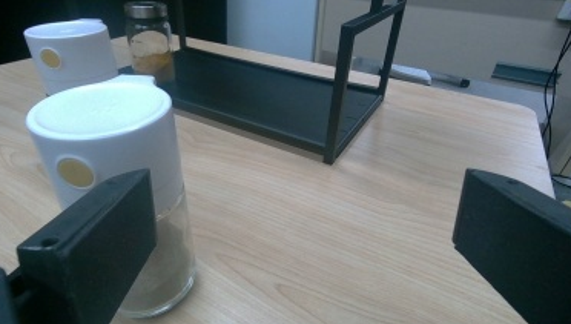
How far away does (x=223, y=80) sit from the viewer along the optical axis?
0.561 meters

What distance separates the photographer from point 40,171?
33.7 centimetres

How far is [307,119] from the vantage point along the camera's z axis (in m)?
0.456

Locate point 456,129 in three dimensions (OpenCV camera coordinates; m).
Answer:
(0.240, -0.045, 0.474)

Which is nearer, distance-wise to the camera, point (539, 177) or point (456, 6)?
point (539, 177)

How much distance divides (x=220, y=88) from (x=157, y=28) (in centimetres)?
12.5

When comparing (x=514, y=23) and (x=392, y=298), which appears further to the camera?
(x=514, y=23)

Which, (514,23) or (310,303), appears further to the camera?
(514,23)

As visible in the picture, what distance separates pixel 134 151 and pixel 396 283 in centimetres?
20.5

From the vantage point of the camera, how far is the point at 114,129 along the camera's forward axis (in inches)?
5.72

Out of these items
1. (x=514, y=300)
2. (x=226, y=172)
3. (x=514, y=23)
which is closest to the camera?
(x=514, y=300)

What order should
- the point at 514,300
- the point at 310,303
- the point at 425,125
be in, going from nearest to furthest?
1. the point at 514,300
2. the point at 310,303
3. the point at 425,125

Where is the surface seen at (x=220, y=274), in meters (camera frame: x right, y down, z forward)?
(-0.047, 0.081, 0.242)

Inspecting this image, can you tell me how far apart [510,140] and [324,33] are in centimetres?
147.5

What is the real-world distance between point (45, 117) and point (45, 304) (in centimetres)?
12.3

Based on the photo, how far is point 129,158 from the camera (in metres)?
0.151

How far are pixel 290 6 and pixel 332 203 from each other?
172.4 cm

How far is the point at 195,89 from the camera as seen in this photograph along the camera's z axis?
0.517m

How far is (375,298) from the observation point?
0.779ft

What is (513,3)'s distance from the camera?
1.354m

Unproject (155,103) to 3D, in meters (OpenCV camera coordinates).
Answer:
(-0.065, -0.029, 0.166)

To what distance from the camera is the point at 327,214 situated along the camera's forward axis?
0.305 meters

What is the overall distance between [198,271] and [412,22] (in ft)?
5.344
